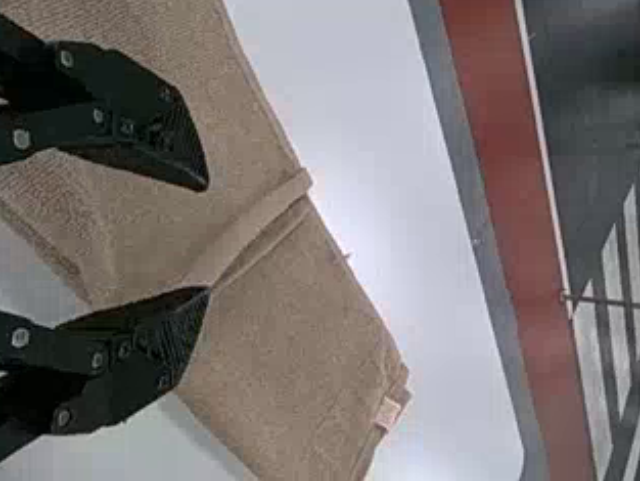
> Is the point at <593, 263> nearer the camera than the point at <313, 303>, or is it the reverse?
point at <313, 303>
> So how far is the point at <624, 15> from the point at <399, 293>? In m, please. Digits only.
5.4
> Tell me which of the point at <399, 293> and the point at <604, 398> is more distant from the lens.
point at <604, 398>
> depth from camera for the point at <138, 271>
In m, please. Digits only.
0.3
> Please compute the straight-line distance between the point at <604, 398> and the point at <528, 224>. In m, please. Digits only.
2.3
